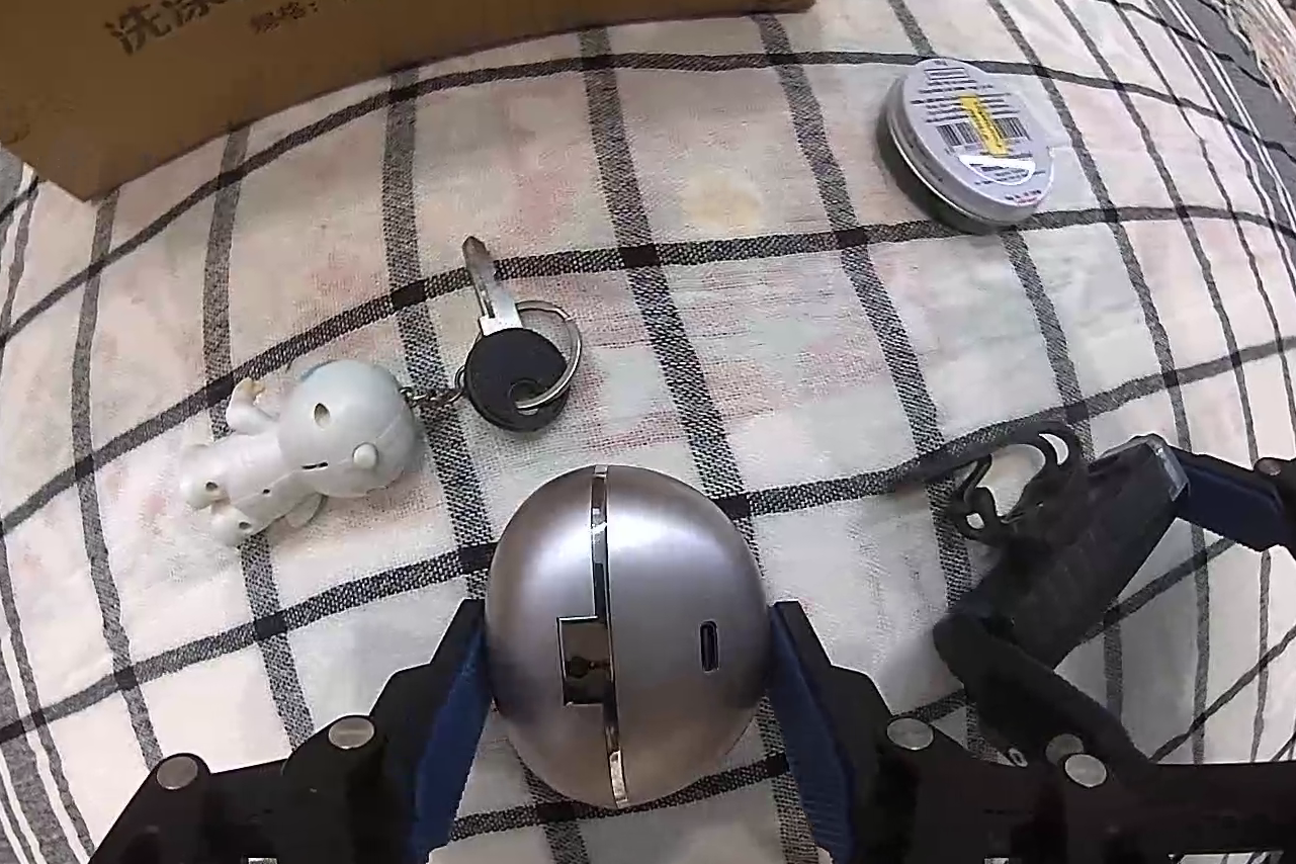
1. narrower than 4 inches, the smooth metal ball?
Yes.
2. What's the camera depth reading for the smooth metal ball? A rough figure will do. Reply in plain English.
The depth of the smooth metal ball is 4 inches.
